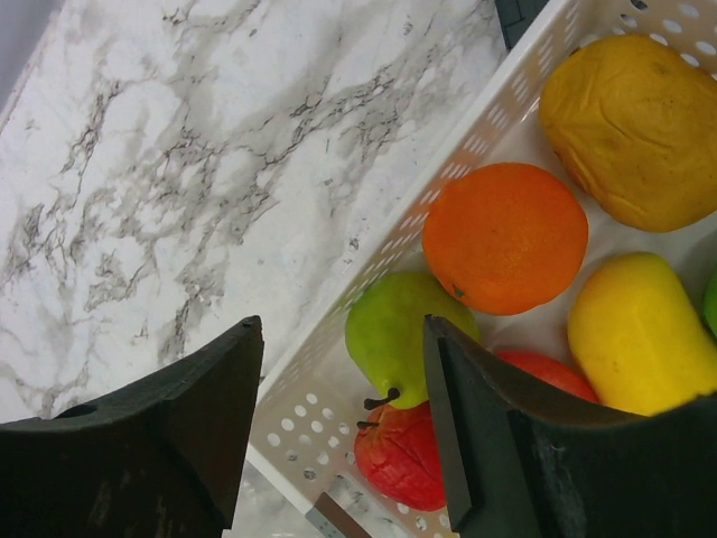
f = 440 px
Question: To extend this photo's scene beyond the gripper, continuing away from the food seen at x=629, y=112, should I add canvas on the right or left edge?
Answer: Left.

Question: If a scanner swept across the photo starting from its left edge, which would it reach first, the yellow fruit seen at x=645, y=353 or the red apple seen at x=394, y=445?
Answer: The red apple.

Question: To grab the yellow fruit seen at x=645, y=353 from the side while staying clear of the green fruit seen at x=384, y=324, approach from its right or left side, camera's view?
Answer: Right.

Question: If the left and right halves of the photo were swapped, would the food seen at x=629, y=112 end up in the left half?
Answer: Yes.

